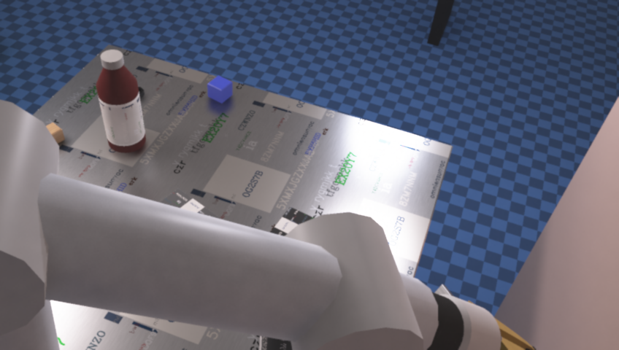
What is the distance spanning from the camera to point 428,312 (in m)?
0.473

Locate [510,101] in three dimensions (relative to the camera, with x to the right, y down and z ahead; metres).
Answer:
(0.741, -0.270, 2.266)

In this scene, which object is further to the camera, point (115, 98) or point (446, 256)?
point (446, 256)

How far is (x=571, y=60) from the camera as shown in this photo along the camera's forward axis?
8.151 feet

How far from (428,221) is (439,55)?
165.2 cm

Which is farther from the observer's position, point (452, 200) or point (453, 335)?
point (452, 200)

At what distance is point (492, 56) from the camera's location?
96.88 inches

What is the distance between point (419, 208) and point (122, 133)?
0.462 meters

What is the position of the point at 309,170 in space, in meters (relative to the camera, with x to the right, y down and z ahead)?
(-0.001, -0.007, 0.965)

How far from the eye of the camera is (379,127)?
1047 millimetres

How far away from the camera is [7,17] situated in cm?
237.9

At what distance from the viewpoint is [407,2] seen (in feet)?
8.853

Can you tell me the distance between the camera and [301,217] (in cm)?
84.1

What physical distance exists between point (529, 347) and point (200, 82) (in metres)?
0.711

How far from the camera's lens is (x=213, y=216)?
0.798 meters

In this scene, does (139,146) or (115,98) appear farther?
(139,146)

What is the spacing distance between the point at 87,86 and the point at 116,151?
176 millimetres
